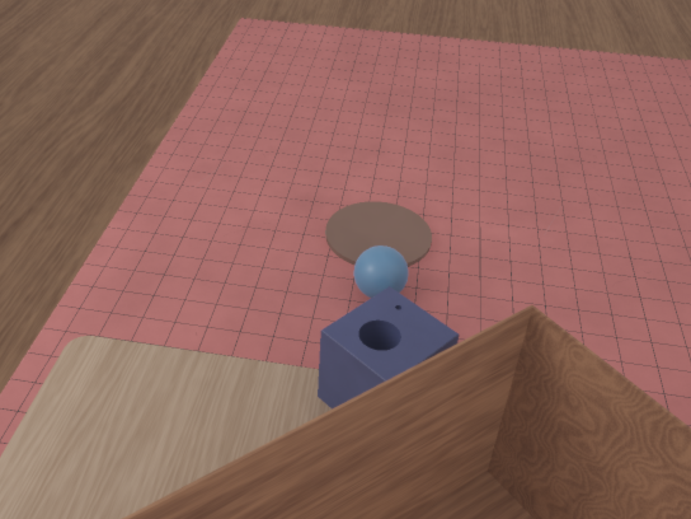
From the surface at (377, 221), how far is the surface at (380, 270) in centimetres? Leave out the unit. 10
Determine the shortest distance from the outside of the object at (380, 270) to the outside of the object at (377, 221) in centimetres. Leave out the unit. 1
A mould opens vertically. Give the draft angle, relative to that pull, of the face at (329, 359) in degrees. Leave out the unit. 0
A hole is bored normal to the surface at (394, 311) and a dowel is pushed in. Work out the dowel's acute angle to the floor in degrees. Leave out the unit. 87
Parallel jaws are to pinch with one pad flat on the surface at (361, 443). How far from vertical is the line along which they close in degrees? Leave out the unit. 90
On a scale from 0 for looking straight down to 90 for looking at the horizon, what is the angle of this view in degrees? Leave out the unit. 51
